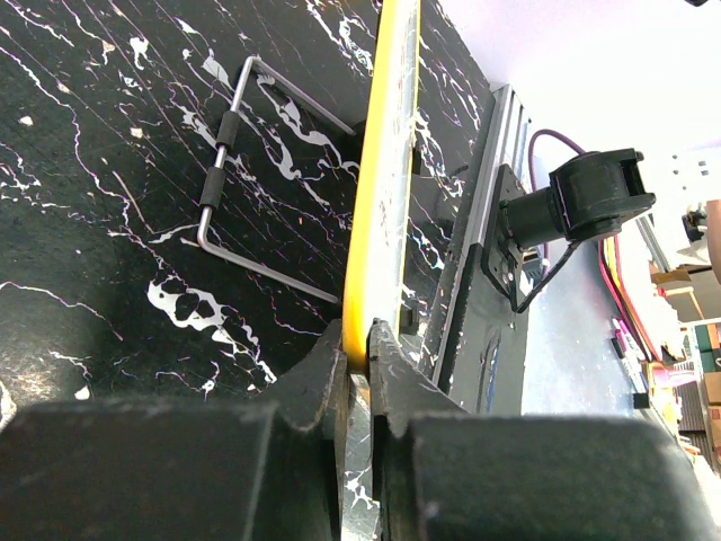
Q1. Depth check: which is nearer the camera, the spot at pixel (58, 186) or the spot at pixel (575, 388)?
A1. The spot at pixel (58, 186).

Q2. Which of the spot at pixel (504, 281) or the spot at pixel (336, 221) is the shorter distance from the camera?
A2. The spot at pixel (336, 221).

Q3. Is the spot at pixel (105, 375) nearer the camera than the spot at pixel (195, 367) is? Write 1 for yes and 0 for no.
A3. 1

